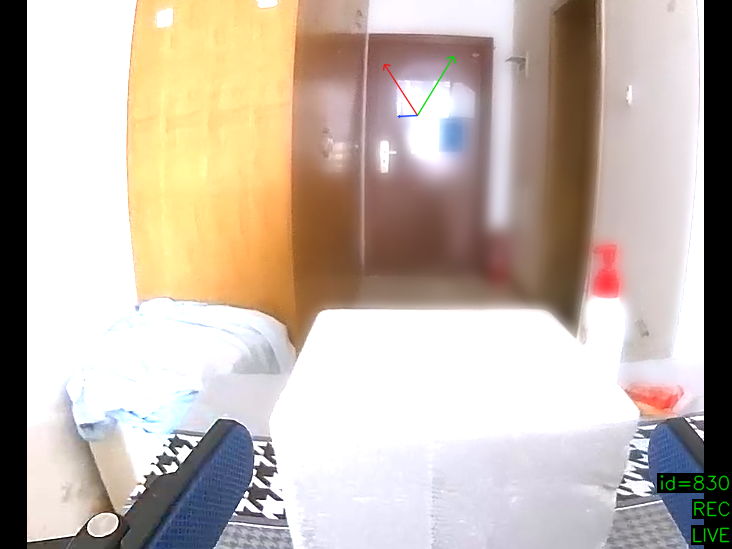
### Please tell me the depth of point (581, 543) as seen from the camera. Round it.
21cm

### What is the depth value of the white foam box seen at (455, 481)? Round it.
20cm

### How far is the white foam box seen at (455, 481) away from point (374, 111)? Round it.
381cm

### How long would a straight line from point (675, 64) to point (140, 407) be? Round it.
192cm

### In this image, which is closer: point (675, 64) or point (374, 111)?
Point (675, 64)

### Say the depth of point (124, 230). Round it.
145cm

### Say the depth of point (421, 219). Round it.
393cm

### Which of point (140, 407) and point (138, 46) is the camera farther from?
Point (138, 46)

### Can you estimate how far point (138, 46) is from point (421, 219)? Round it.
289cm

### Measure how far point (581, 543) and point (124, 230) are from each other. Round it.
157cm

